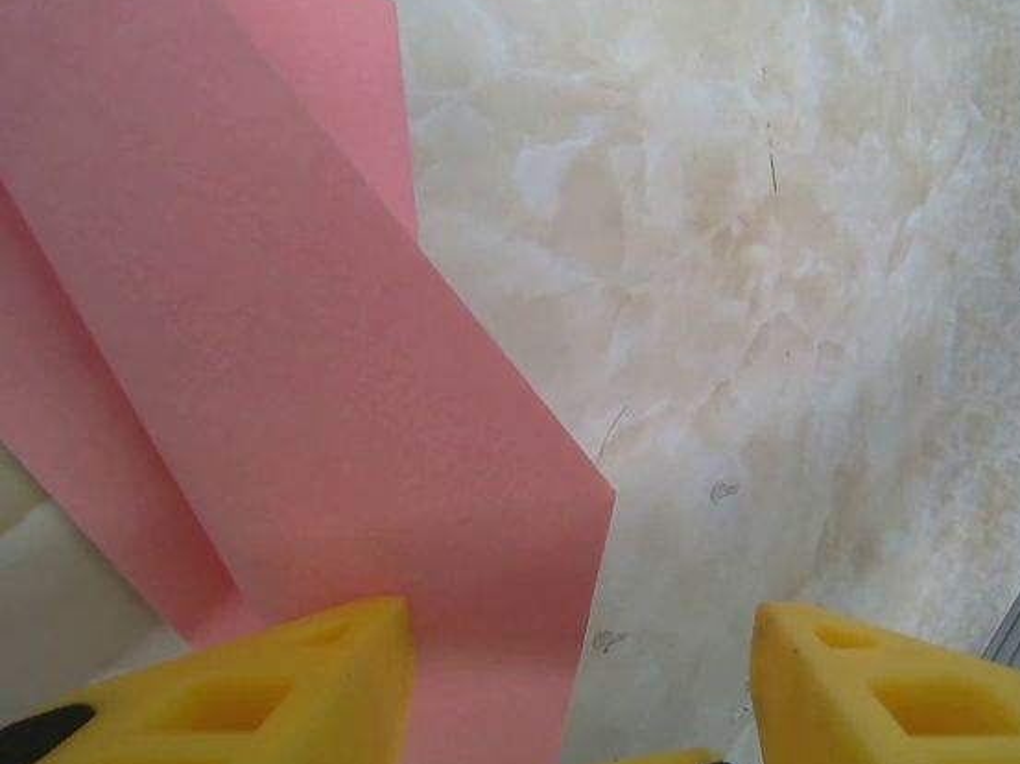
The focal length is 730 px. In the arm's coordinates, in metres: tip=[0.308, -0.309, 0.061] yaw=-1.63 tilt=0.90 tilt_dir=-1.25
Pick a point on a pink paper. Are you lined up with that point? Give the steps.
Pink paper: pixel (355, 441)
Spot straight below the gripper: (522, 606)
Offset right in the picture ≈ -0.017 m
Offset up in the picture ≈ 0.025 m
Picture right, in the arm's axes = (cos(yaw), sin(yaw)) = (cos(-1.63), sin(-1.63)) = (-0.059, -0.998)
Picture up, in the arm's axes = (-sin(yaw), cos(yaw)) = (0.998, -0.059)
Move = offset right · picture right + offset up · picture up = -0.017 · (-0.059, -0.998) + 0.025 · (0.998, -0.059) = (0.026, 0.015) m
Target = tip + move = (0.308, -0.309) + (0.026, 0.015) = (0.334, -0.294) m
Length of the move = √(0.026² + 0.015²) = 0.030 m
Lined up (within 0.02 m)? 0.030 ≥ 0.02, so no
